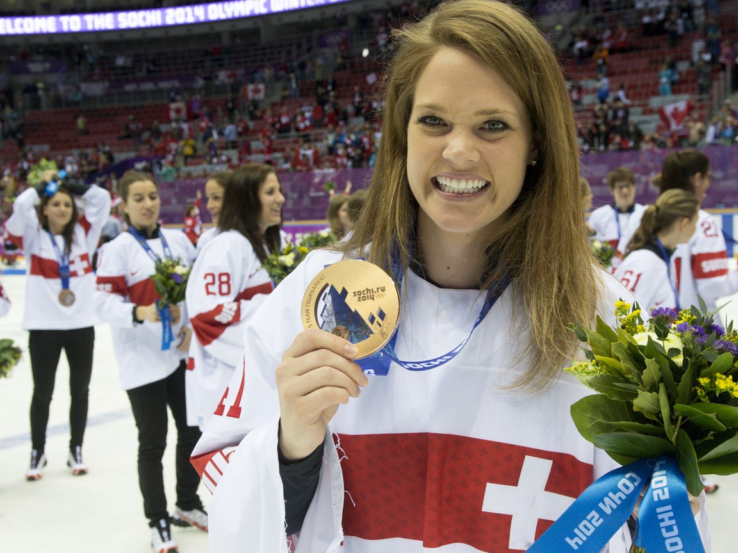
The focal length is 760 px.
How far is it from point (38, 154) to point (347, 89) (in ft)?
40.0

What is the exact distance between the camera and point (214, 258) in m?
3.50

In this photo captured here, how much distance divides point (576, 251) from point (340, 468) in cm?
56

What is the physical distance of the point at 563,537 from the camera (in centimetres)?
111

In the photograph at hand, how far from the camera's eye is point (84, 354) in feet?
15.8

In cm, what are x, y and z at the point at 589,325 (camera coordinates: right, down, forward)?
(37, 8, 128)

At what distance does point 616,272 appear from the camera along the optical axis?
14.1ft

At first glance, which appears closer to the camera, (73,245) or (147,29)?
(73,245)

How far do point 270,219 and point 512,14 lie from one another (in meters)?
2.57

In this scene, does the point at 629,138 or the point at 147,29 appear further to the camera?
the point at 147,29

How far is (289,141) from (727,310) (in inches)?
610

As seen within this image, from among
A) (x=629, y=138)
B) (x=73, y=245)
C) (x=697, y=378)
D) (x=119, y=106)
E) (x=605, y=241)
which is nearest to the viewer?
(x=697, y=378)

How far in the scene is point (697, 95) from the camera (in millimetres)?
16668

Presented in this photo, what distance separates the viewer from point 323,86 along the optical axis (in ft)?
83.1

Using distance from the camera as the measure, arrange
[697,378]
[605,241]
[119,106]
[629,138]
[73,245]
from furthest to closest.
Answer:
[119,106], [629,138], [605,241], [73,245], [697,378]

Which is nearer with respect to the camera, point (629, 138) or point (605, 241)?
point (605, 241)

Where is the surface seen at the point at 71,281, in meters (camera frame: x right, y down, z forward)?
(-1.92, 0.04, 4.88)

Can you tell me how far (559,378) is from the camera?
1255 mm

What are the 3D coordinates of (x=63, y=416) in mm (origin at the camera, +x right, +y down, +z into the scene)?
(-2517, 1154, 6227)

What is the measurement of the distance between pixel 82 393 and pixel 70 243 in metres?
0.99

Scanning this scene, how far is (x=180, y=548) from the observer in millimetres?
3729

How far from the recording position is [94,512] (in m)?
4.24

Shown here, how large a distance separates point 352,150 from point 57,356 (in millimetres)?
14923
